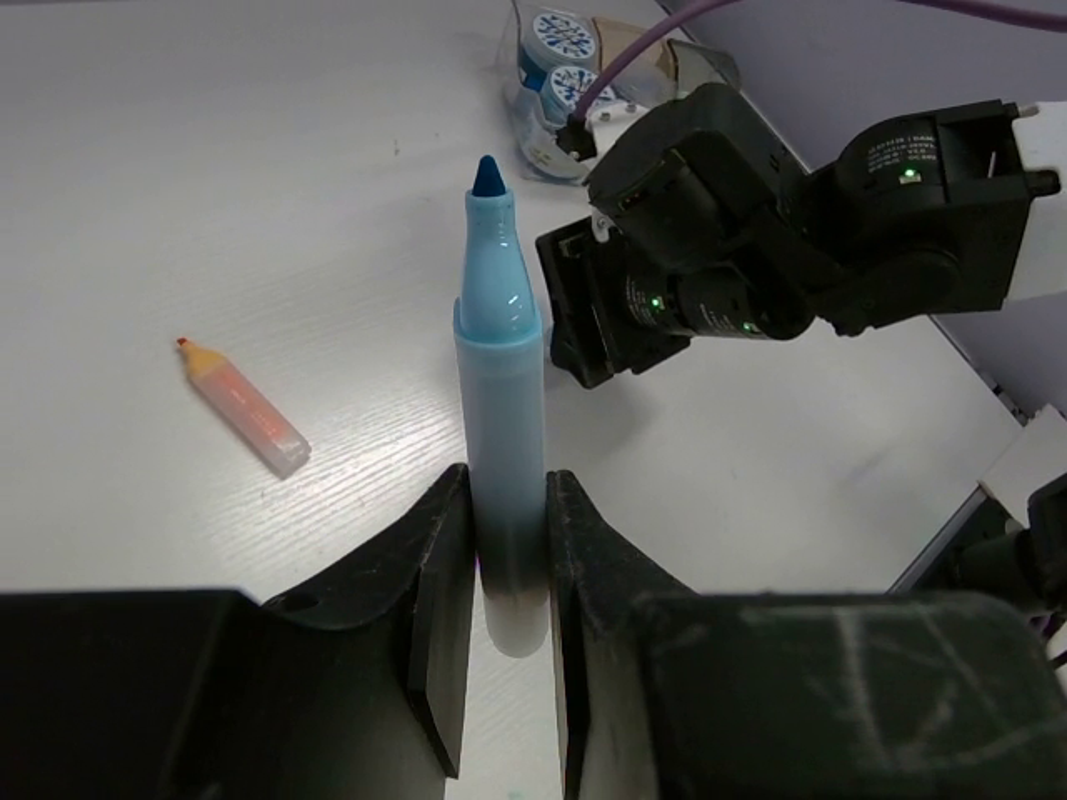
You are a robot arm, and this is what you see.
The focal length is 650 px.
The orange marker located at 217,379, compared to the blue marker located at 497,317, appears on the left side in the image.
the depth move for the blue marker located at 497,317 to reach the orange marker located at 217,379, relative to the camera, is farther
